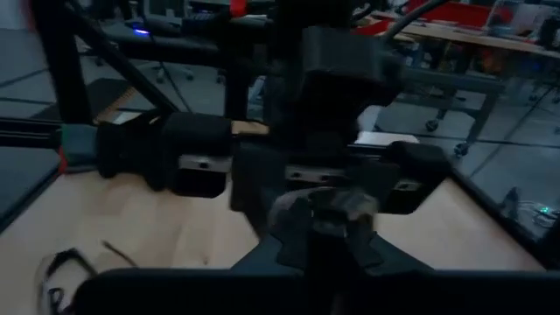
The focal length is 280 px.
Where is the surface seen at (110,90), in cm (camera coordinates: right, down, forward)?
(-168.3, -66.7, 275.3)

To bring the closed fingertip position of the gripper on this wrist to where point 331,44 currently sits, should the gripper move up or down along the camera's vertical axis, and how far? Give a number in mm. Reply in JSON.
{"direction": "up", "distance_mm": 82}

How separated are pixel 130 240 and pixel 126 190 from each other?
0.355 ft

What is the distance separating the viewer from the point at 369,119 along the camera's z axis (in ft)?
6.475

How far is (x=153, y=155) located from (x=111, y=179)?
7.3 cm

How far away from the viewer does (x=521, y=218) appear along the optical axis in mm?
463

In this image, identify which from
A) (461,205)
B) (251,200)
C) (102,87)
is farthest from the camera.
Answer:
(102,87)

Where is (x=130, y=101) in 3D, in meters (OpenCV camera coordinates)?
(-1.381, -0.516, 2.564)

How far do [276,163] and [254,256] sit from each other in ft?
0.335

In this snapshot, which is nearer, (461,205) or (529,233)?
(529,233)

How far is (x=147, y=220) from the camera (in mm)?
385

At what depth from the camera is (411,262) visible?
0.199ft

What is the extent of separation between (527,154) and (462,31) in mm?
1503

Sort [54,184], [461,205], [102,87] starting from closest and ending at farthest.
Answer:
[54,184] < [461,205] < [102,87]

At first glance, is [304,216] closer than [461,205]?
Yes

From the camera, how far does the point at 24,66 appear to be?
2.850 metres

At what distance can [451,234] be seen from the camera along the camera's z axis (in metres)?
0.447

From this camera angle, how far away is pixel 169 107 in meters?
0.486

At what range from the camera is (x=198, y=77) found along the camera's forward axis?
3613mm

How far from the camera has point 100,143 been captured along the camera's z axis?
45.6 centimetres

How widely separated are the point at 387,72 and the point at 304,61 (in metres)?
0.048

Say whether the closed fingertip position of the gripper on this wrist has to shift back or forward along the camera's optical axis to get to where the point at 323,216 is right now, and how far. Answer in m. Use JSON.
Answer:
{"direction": "back", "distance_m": 0.021}

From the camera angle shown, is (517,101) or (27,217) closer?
(27,217)

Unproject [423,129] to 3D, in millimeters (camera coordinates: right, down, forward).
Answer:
(1529, -321, 3059)

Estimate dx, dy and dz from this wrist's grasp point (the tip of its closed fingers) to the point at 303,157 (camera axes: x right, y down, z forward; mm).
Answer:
(3, -20, 78)

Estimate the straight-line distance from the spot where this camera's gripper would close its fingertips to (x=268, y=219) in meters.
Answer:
0.050

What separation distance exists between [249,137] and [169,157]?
0.049m
